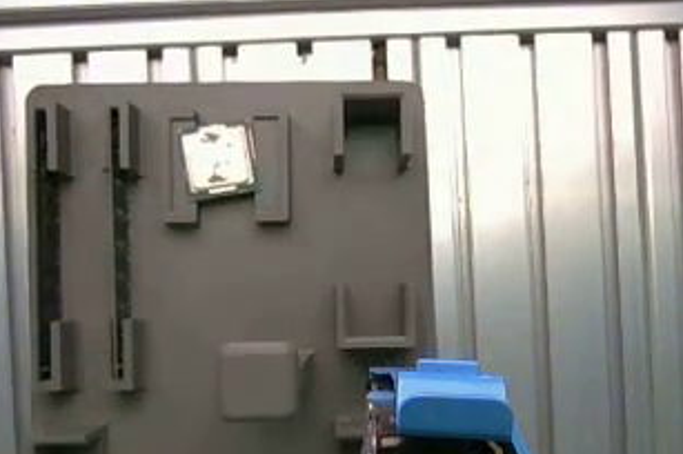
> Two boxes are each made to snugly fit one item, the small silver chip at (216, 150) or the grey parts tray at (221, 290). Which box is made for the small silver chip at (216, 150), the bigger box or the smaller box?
the smaller box
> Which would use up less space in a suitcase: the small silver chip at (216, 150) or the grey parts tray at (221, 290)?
the small silver chip
